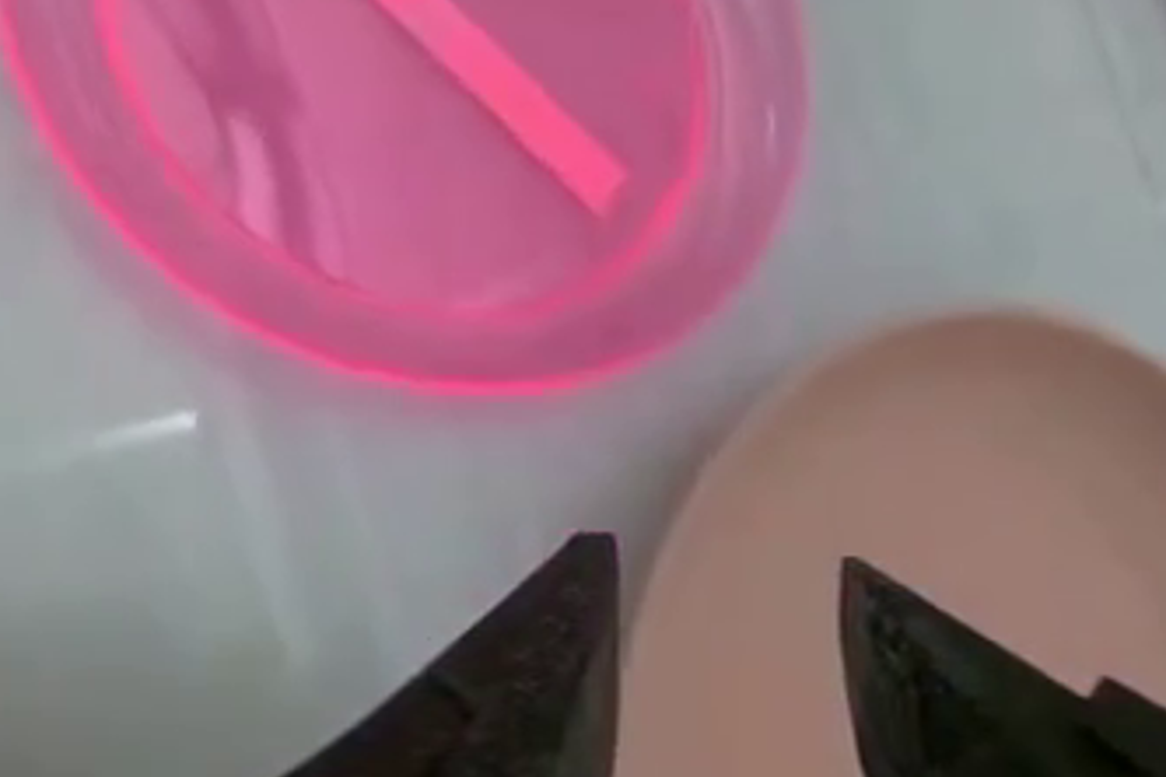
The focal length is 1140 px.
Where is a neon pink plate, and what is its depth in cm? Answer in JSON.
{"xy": [397, 64], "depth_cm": 21.0}
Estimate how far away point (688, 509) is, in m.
0.213
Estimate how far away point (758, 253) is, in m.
0.234
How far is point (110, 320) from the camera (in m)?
0.178
